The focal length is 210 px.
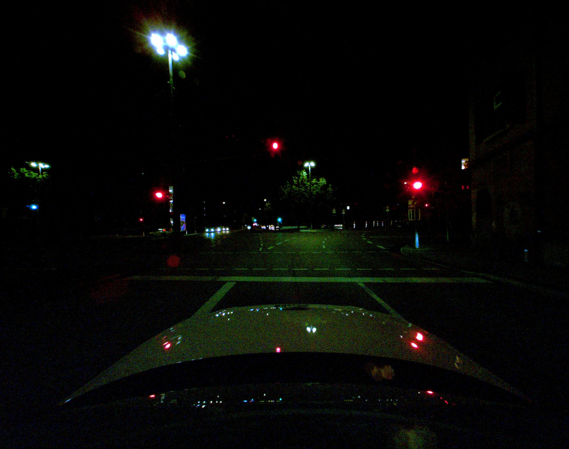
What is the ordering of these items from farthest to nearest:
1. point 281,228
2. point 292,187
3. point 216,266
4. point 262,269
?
point 281,228, point 292,187, point 216,266, point 262,269

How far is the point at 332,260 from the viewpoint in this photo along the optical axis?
28.3 ft

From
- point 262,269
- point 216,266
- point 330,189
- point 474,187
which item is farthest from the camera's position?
point 330,189

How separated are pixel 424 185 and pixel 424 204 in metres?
2.65

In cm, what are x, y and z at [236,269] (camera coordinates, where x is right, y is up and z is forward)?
(-179, -157, 734)

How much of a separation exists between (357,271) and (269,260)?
3.77 meters

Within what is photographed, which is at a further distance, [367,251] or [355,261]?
[367,251]

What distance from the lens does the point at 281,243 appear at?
16.5 meters

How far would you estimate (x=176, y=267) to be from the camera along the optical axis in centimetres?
798

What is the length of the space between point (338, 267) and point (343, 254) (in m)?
2.99

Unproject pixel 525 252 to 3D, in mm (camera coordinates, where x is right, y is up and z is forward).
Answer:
(7510, -897, 6737)

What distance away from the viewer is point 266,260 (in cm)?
908

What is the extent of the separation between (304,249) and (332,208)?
112ft

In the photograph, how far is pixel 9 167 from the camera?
17396mm

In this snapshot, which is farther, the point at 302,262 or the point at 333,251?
the point at 333,251

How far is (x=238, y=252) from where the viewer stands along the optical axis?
1178 centimetres

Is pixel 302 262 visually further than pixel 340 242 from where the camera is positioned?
No

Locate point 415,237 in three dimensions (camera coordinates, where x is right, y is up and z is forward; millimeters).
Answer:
(10530, -1169, 17657)

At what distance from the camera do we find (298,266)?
7678 mm

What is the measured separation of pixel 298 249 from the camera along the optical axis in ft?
40.9

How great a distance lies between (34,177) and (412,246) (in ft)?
162

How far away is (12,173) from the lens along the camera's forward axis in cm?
1739

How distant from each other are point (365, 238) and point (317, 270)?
12906 millimetres
